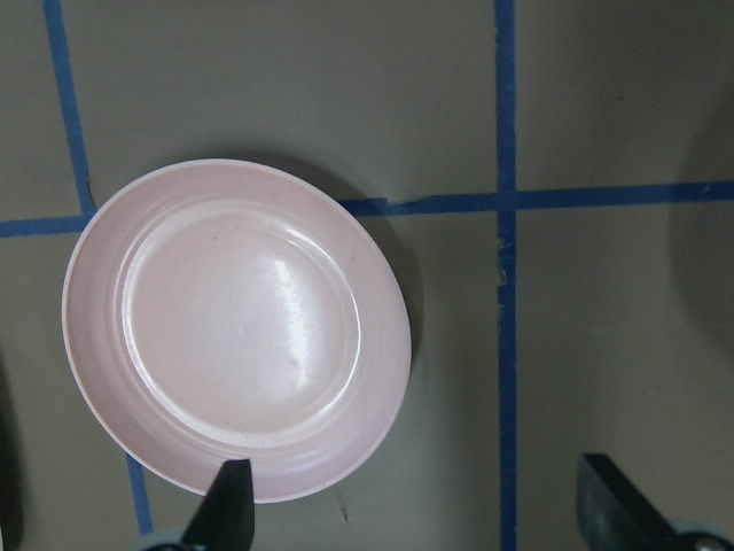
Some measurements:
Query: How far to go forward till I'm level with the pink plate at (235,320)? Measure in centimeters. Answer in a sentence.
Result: In the gripper's forward direction, the gap from the tips to the pink plate at (235,320) measures 16.2 cm.
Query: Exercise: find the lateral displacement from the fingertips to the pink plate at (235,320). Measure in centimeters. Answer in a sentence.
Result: The sideways correction needed to align the end effector with the pink plate at (235,320) is 9.5 cm to the left.
